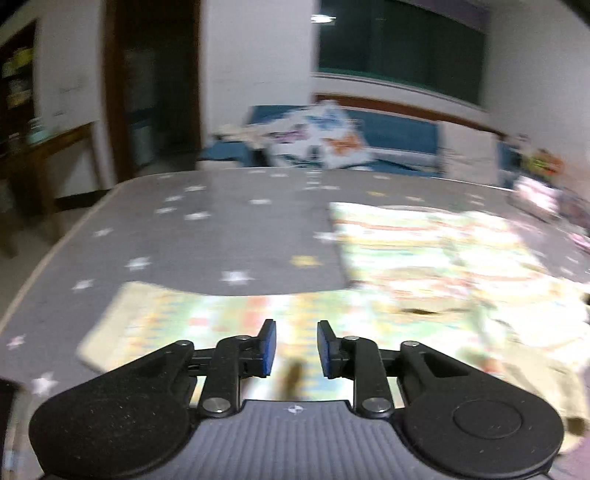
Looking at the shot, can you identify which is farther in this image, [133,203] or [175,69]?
[175,69]

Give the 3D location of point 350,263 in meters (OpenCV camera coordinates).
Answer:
(0.060, 0.004, 0.303)

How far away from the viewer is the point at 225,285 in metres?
0.27

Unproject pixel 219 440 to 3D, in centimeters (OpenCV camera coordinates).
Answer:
(-1.6, 3.8, 4.7)

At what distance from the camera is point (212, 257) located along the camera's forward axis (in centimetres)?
30.4

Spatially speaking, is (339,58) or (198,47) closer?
(198,47)

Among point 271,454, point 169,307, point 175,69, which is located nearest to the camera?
point 271,454

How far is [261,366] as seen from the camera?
9.7 centimetres

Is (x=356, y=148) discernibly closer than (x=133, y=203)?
No

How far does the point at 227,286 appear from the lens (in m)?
0.27

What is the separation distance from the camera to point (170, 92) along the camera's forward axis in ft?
9.31

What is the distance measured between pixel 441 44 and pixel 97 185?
3673 millimetres

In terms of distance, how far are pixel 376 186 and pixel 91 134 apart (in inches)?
91.53

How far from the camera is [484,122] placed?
2280mm

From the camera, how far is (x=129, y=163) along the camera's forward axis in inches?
80.21

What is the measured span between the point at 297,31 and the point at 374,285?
78.18 inches

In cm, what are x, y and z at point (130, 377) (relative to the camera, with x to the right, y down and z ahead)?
(-4.8, 3.4, 6.4)

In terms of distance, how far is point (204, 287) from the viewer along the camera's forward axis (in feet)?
0.86

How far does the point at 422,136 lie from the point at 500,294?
1.92 m

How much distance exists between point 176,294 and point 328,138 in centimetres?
146.4

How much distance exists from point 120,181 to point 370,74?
252.9 centimetres

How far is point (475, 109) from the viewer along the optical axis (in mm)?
2221

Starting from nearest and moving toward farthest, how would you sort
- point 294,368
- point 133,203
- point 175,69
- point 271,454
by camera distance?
point 271,454, point 294,368, point 133,203, point 175,69
